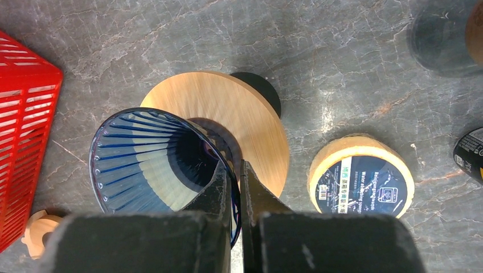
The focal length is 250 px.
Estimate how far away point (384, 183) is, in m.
0.26
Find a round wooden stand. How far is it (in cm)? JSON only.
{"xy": [207, 95], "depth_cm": 16.4}
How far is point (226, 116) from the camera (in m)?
0.16
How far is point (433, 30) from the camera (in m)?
0.24
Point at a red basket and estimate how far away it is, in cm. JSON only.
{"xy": [31, 78], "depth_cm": 29.5}
